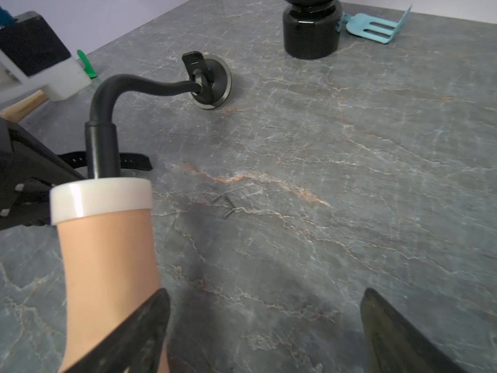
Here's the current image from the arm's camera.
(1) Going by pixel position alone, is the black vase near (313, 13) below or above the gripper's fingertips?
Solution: above
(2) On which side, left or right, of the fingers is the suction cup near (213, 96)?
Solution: left
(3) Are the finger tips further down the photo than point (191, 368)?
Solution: no
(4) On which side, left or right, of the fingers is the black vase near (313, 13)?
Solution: right
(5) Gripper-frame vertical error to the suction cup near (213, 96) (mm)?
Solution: up 52 mm
